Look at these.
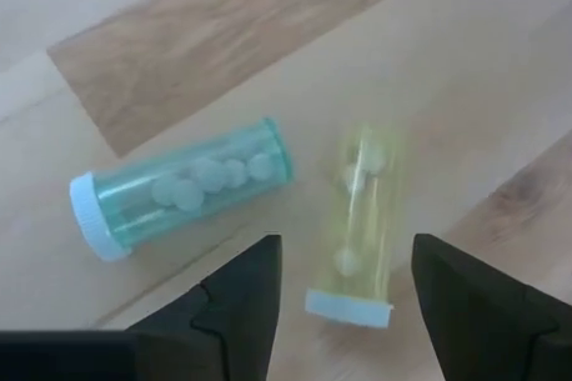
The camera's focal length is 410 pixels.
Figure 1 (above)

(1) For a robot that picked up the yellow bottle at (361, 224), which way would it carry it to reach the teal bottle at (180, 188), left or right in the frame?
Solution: left
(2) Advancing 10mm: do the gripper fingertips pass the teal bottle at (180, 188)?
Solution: no
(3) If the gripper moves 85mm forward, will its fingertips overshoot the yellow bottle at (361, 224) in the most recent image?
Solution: yes
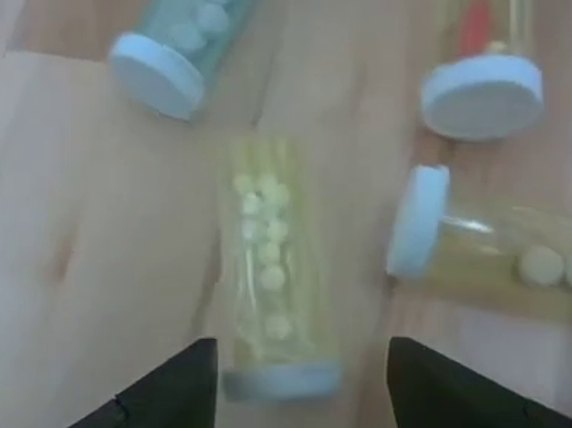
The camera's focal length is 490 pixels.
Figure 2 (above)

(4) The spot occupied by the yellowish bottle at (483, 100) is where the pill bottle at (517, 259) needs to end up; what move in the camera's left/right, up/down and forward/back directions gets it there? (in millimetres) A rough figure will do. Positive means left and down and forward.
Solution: [+12, -37, -8]
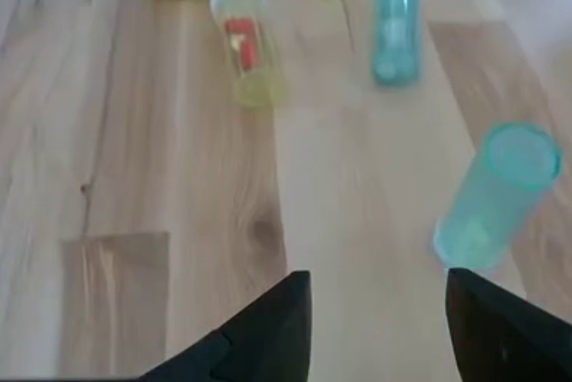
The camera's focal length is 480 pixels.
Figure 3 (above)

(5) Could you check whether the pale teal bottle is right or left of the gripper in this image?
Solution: right
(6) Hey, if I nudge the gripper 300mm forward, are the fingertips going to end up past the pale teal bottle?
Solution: yes
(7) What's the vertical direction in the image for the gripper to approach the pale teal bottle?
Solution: up
